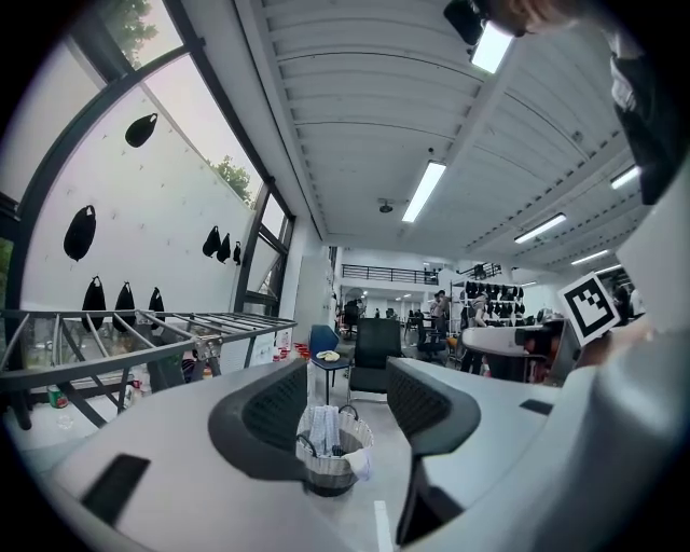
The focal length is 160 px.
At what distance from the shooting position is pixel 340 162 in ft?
6.098

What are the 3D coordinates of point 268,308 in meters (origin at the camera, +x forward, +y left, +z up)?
(2.336, 1.181, -0.461)

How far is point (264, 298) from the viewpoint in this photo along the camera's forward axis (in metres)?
2.006

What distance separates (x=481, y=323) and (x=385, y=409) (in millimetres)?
1811

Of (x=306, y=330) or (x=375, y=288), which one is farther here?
(x=375, y=288)

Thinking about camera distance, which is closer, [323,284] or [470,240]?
[323,284]

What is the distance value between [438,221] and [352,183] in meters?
1.855

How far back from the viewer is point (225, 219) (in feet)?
4.144

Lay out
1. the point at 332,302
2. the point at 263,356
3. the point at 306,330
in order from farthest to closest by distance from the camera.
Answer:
the point at 332,302 → the point at 306,330 → the point at 263,356

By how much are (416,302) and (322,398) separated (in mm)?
3516

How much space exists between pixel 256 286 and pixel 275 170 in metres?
1.480

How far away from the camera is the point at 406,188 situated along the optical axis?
2.162m

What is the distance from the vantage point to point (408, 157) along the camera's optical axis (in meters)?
1.650

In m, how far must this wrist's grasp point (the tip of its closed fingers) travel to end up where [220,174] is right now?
1.773

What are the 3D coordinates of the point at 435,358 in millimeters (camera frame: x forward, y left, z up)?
(2977, -1866, -1676)

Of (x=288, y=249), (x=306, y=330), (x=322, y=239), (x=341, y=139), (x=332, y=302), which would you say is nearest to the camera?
(x=341, y=139)

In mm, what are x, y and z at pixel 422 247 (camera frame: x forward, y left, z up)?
(3703, -1840, 765)

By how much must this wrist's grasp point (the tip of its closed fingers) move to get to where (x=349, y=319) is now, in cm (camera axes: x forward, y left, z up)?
(421.4, -9.1, -105.4)

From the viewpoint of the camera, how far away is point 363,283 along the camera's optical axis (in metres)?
4.294

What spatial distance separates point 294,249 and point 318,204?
960mm

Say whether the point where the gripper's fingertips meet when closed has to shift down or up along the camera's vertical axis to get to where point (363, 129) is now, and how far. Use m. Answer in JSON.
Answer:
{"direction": "up", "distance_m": 1.651}

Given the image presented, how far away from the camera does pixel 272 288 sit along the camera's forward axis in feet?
7.796

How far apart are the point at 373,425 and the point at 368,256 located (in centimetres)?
390.4

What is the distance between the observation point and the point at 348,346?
3424 millimetres

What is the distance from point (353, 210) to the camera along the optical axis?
114.37 inches

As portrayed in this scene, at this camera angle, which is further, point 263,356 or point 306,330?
point 306,330

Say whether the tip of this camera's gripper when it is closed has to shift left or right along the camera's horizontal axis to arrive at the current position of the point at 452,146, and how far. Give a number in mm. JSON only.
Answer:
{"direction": "right", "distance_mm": 1177}
